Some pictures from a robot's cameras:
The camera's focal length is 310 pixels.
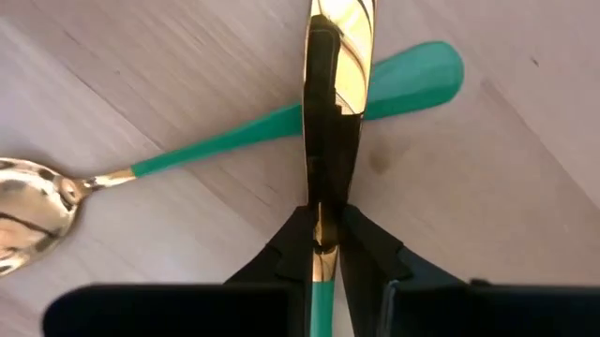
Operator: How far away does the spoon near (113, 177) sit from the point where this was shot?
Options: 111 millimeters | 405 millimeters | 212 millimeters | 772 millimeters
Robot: 111 millimeters
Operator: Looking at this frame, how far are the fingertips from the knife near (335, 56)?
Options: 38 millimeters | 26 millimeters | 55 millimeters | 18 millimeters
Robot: 55 millimeters
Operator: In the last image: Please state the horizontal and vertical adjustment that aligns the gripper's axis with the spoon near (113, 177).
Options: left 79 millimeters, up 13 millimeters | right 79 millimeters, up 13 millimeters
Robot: left 79 millimeters, up 13 millimeters
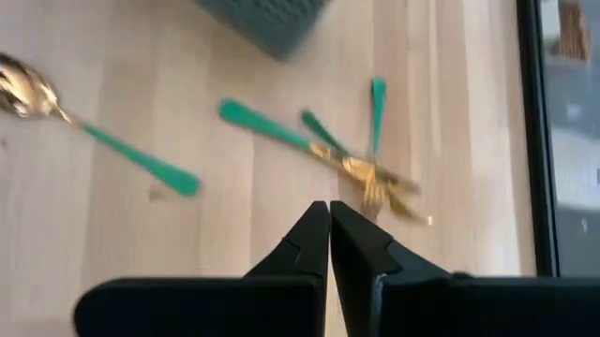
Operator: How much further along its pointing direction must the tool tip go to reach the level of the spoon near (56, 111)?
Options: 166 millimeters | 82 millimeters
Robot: 166 millimeters
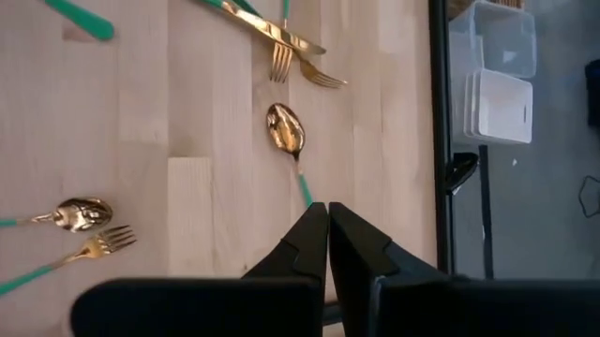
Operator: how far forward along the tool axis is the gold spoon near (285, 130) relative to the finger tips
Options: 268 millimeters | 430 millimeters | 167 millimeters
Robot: 268 millimeters
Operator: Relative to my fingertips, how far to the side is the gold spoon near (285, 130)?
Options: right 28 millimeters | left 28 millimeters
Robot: left 28 millimeters
